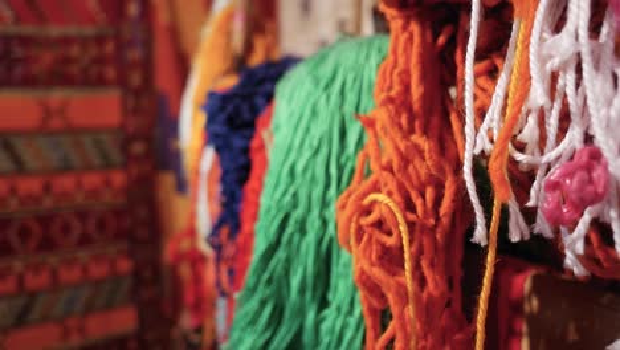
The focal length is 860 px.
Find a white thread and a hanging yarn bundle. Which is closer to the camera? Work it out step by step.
White thread: at (498, 97), depth ≈ 87.3 cm
Hanging yarn bundle: at (235, 154), depth ≈ 125.4 cm
Depths: 87.3 < 125.4
Answer: white thread
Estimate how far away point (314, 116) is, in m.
1.128
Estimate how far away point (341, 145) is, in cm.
109.4
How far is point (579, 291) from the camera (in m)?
0.955
